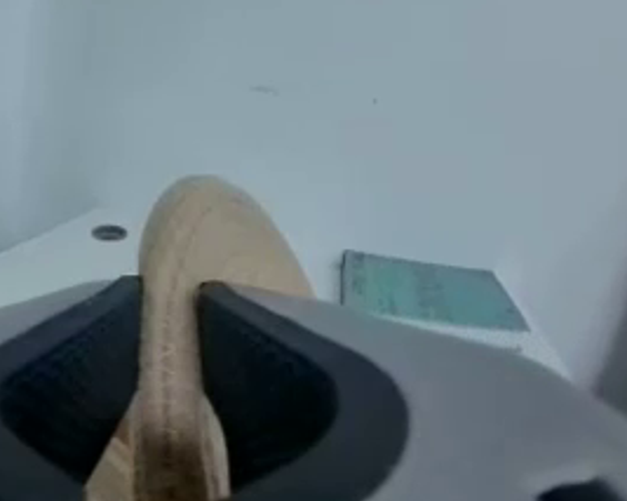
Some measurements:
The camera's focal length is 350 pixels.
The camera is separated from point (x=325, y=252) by 66.4 centimeters.
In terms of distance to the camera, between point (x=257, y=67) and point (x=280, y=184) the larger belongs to point (x=280, y=184).
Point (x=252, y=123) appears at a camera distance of 57.6 centimeters.
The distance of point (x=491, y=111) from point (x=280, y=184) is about 36.2 centimeters.
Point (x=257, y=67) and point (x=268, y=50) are 3.4 centimeters apart.
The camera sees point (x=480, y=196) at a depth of 61.0 centimeters.
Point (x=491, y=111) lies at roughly 55.3 centimeters from the camera.
